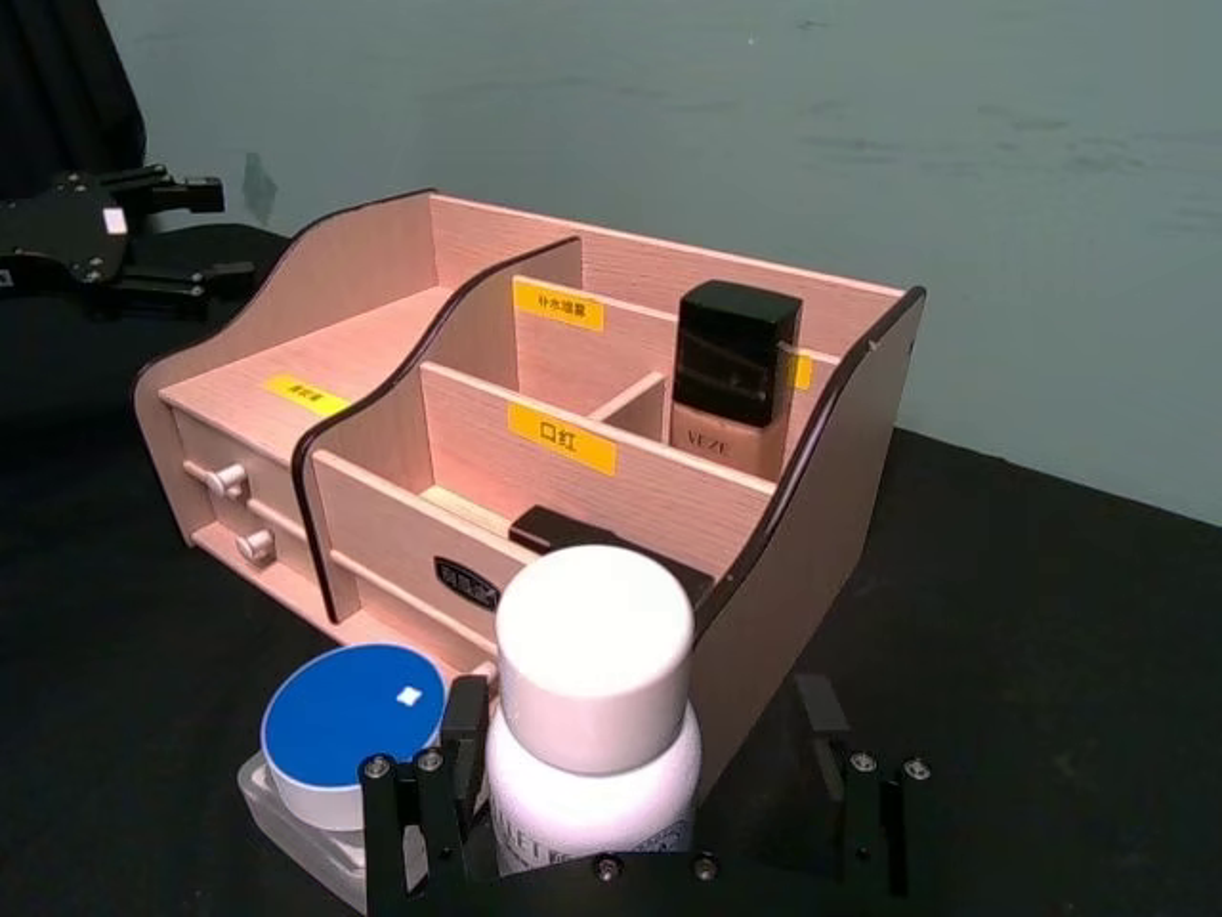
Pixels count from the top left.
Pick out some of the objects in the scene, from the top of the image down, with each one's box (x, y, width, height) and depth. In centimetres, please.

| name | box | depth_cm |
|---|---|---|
| wooden desktop organizer | [136, 191, 788, 602] | 30.9 |
| foundation bottle black cap | [674, 281, 128, 147] | 25.7 |
| white jar blue lid | [260, 644, 185, 187] | 22.4 |
| clear plastic box | [237, 753, 191, 160] | 20.9 |

